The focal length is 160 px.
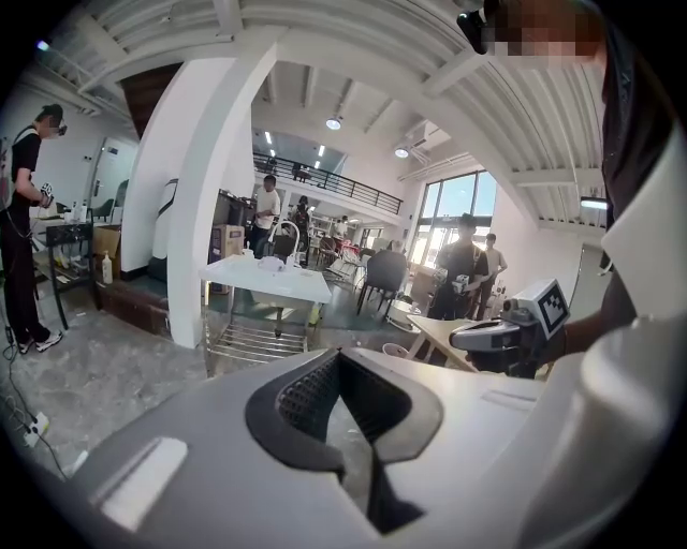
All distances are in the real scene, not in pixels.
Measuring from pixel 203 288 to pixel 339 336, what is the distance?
3.999ft

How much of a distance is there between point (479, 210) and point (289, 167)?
7.446 metres

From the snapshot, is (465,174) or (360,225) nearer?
(465,174)

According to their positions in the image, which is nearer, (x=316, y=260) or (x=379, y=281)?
(x=379, y=281)

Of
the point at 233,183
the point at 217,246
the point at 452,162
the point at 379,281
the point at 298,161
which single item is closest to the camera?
the point at 217,246

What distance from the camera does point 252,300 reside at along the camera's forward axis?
153.0 centimetres

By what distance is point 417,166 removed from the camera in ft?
20.151

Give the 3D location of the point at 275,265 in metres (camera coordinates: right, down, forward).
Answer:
(-0.452, -0.047, 1.065)

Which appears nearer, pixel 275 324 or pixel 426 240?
pixel 275 324

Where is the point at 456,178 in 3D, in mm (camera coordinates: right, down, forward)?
(4456, -3630, 4978)

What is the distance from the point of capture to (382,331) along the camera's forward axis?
1.666 meters

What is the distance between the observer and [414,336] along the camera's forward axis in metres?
1.755

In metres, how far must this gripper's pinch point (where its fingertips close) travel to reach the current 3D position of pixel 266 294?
0.854

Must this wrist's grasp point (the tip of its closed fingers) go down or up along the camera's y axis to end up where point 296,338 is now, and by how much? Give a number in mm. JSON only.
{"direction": "down", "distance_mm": 521}

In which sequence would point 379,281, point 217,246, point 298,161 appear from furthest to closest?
point 298,161 → point 379,281 → point 217,246

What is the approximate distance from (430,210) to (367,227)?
297.4cm

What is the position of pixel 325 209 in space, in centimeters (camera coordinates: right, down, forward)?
(-70.1, -283.1, 702.7)

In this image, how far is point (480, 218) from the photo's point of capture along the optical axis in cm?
405.2

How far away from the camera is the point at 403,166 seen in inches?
260.56

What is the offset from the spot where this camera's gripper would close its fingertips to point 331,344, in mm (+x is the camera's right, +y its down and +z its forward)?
(-109, 667, 1414)

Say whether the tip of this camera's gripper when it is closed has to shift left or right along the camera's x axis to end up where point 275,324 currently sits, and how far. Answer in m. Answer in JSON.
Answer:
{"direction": "left", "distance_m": 0.568}

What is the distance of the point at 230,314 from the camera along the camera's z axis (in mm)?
1147

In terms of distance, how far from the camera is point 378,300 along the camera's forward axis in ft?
8.859

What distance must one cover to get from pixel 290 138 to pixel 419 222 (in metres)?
6.563

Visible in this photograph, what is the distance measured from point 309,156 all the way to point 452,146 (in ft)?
18.392

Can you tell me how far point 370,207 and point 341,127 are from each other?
12.026ft

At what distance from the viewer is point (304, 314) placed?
1.564m
